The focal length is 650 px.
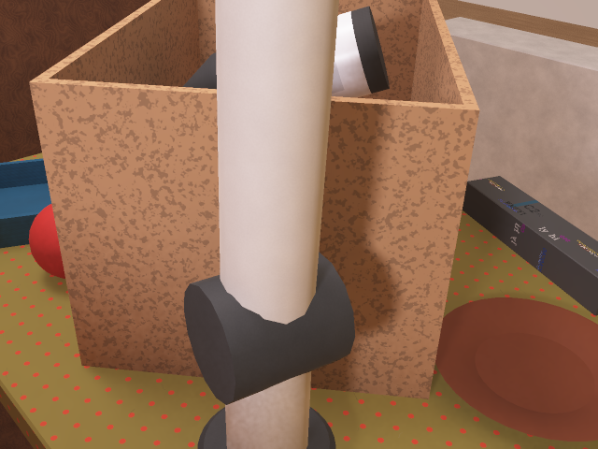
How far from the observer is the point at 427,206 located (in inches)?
15.47

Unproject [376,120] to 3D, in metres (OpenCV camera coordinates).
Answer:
(0.044, -0.059, 0.369)

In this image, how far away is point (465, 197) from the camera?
709 millimetres

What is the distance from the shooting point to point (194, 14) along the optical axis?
2.317 feet

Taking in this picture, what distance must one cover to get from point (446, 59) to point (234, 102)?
24.8 centimetres

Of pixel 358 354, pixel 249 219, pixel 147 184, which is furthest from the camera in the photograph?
pixel 358 354

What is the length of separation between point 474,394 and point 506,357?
0.204ft

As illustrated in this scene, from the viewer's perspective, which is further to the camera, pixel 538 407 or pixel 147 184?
pixel 538 407

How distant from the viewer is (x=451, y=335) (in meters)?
0.515

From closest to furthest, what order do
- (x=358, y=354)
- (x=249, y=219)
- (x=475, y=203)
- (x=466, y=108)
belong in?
(x=249, y=219) → (x=466, y=108) → (x=358, y=354) → (x=475, y=203)

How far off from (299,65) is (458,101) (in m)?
0.171

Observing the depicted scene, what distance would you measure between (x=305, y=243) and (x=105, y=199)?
17.6cm

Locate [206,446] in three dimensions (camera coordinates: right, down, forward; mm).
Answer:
(-55, 132, 384)

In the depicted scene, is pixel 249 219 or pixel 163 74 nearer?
pixel 249 219

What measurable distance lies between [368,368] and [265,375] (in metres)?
0.163

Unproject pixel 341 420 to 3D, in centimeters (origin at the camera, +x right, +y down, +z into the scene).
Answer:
(3.0, 13.6, 45.1)

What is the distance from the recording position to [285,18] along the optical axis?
23.6cm

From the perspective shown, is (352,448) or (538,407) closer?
(352,448)

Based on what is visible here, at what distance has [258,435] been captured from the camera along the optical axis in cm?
35.3

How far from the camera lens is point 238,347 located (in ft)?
0.993

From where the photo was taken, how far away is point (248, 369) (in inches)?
12.08

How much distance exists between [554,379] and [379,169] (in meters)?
0.231

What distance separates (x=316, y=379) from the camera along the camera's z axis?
472mm
